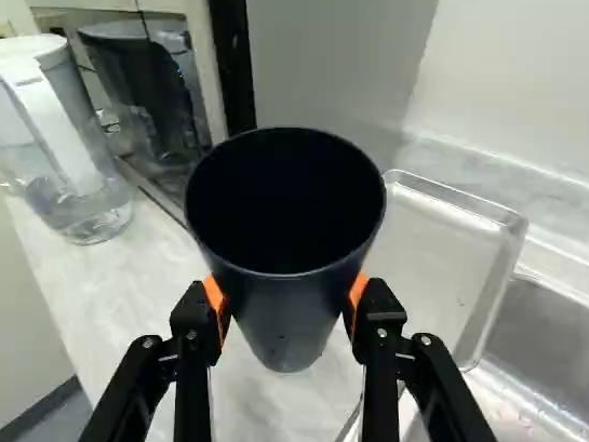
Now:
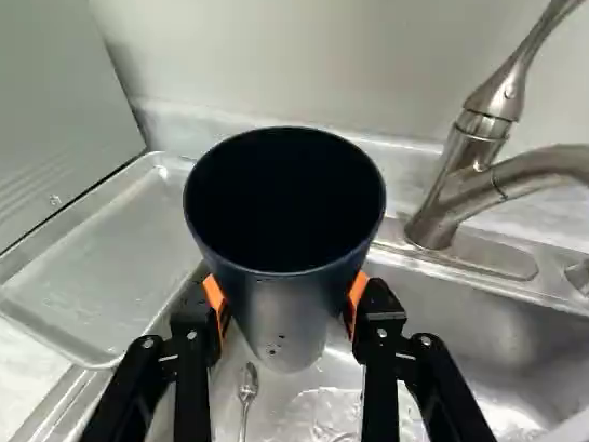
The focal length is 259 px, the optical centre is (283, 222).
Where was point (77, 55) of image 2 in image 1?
[402, 82]
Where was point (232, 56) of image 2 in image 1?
[539, 103]
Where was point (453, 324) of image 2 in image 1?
out of view
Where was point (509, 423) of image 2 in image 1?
out of view
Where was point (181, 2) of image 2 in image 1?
[510, 49]
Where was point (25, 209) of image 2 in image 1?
hidden
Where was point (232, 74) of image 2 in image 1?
[528, 117]
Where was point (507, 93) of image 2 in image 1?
out of view
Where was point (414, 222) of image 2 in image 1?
out of view
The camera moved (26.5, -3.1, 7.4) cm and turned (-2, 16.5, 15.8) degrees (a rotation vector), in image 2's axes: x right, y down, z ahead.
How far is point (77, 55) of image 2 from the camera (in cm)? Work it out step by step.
In image 1: (402, 82)
Lens distortion: small
Corrected for the turn = (402, 82) rotated by (2, -16.5, -15.8) degrees = (282, 63)
Parallax in x = 282 - 77 = 205 px
Pixels from centre = 282 - 283 = -1 px
Depth = (focal length * move right - pixels from centre * move ahead) / parallax = (259 * 26.5 - (-1) * 7.4) / 205 = (6863.5 - (-7.4)) / 205 = 6870.9 / 205 = 33.5 cm
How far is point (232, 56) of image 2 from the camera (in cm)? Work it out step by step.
In image 1: (539, 103)
Lens distortion: too large to triangulate
Depth ~ 36.6 cm
